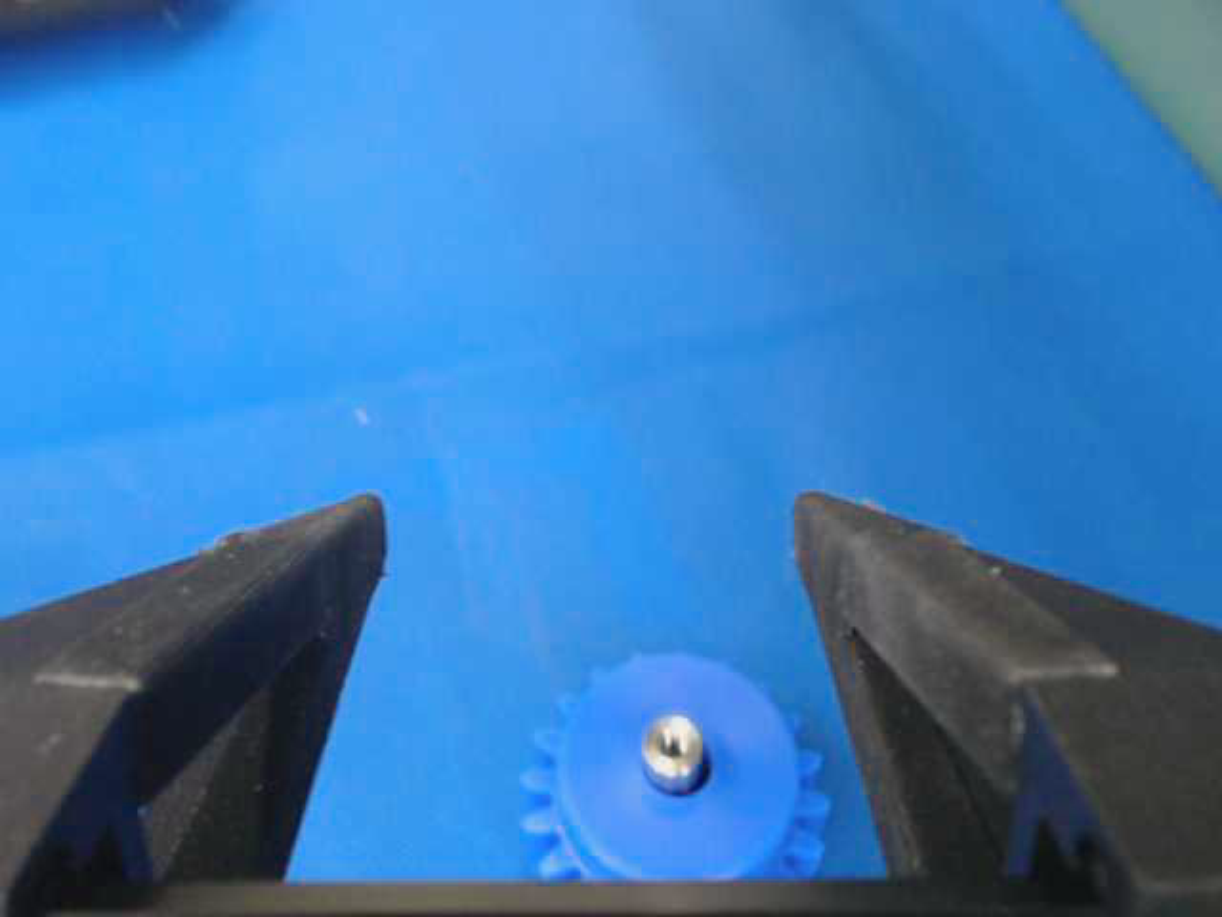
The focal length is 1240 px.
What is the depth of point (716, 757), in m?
0.245
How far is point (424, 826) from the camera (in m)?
0.285
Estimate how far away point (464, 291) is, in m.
0.382
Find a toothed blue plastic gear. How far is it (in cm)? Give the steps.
Location: (604, 826)
Edges: (529, 768), (819, 765)
Size in the image = √((819 − 529)² + (768 − 765)²) = 290 px
Physical size ≈ 6.0 cm
Depth = focal length × physical size / size in the image = 1240 × 6.0 / 290 = 25.7 cm
